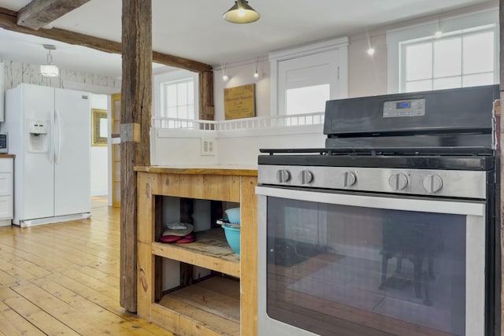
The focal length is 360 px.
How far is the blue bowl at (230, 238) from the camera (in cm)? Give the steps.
Endpoints: (228, 225), (239, 255)
Real size ≈ 14.9 cm
Size in the image = √((239 − 228)² + (255 − 225)²) = 32 px
Depth = focal length × real size / size in the image = 360 × 14.9 / 32 = 167.6 cm
